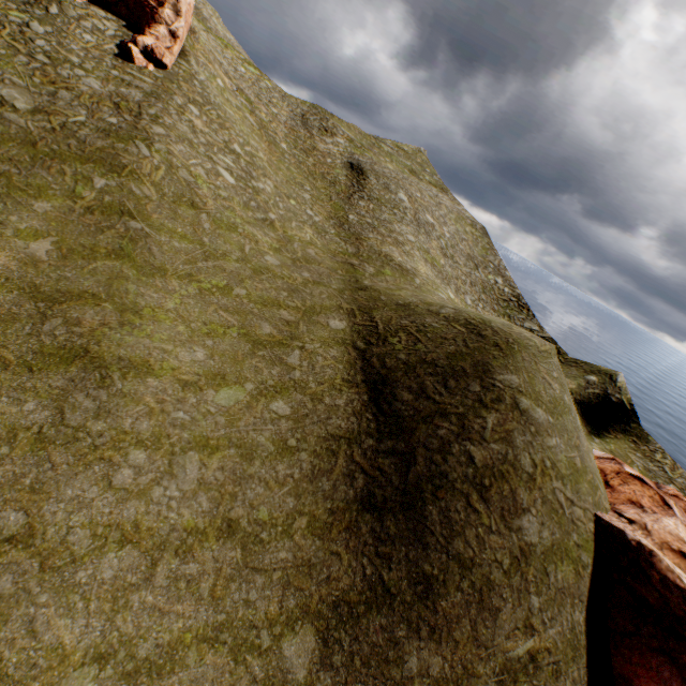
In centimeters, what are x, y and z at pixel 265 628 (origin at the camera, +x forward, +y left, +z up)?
(1205, 273, -1004)

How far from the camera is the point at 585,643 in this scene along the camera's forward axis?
50.9ft

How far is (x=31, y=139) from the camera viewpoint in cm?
1864

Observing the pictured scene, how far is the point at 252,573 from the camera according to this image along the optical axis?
41.8 feet

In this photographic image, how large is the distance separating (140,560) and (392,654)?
31.3 feet

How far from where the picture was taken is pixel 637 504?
2012cm

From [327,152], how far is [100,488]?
4388 cm

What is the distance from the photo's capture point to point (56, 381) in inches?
512

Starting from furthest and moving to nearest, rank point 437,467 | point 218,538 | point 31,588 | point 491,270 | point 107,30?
point 491,270 > point 107,30 > point 437,467 > point 218,538 > point 31,588

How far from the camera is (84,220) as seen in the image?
687 inches

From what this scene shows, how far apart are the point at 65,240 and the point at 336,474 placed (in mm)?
16943

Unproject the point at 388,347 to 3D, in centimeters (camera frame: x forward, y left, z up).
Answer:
(2020, -268, -28)

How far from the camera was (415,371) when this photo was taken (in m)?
18.7

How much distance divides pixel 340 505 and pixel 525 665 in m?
9.62

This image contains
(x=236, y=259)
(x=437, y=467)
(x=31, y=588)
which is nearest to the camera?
(x=31, y=588)

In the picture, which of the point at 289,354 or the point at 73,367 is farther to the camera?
the point at 289,354

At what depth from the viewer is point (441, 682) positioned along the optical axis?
12445 millimetres

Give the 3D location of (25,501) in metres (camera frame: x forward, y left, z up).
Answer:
(10.89, 10.09, -5.02)

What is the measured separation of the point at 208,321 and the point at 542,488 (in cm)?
1862

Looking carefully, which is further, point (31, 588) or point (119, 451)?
point (119, 451)

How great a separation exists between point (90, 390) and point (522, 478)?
19.0 m

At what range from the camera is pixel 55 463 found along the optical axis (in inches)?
461

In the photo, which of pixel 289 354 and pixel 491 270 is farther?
pixel 491 270
